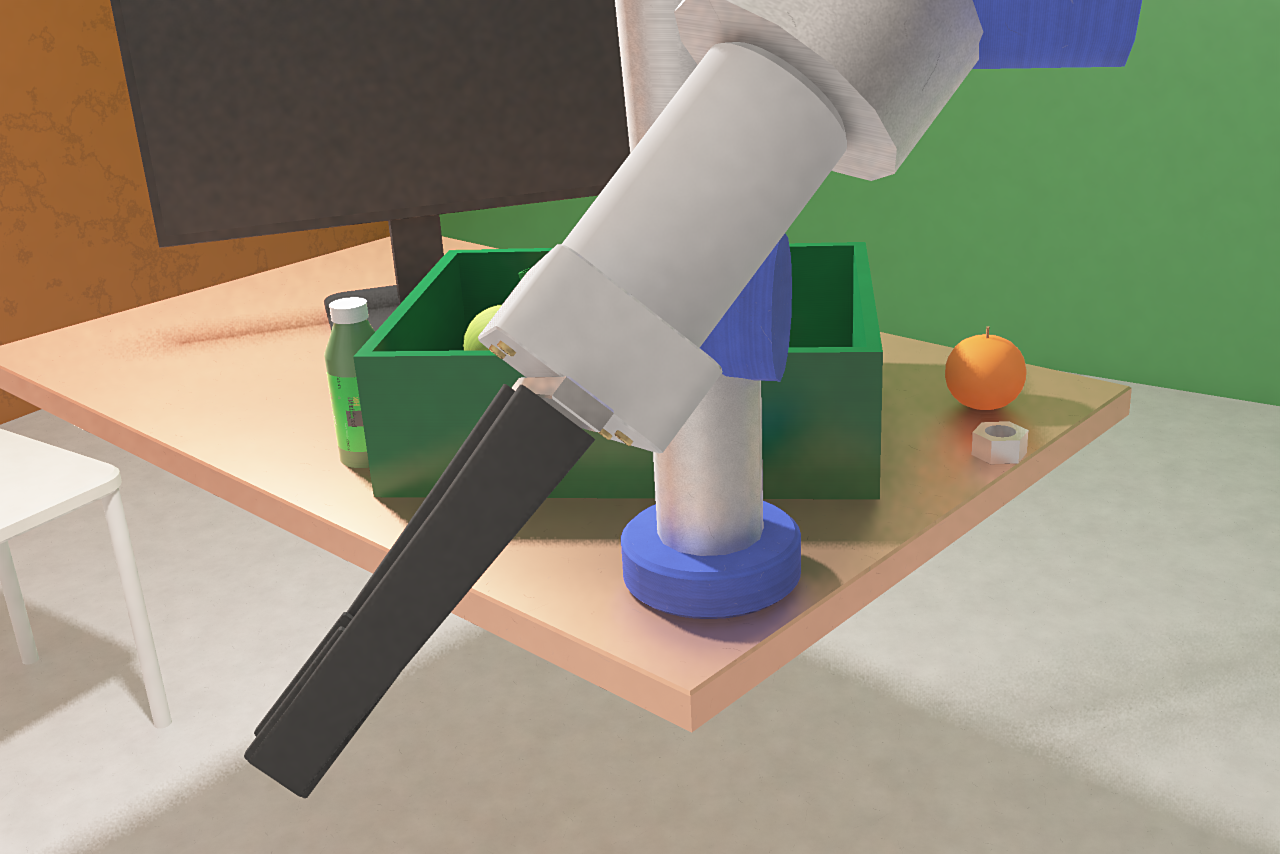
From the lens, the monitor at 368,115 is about 1.41 m away.
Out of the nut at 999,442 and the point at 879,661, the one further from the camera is the point at 879,661.
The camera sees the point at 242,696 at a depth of 2.26 m.
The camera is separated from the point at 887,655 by 2.28 m.
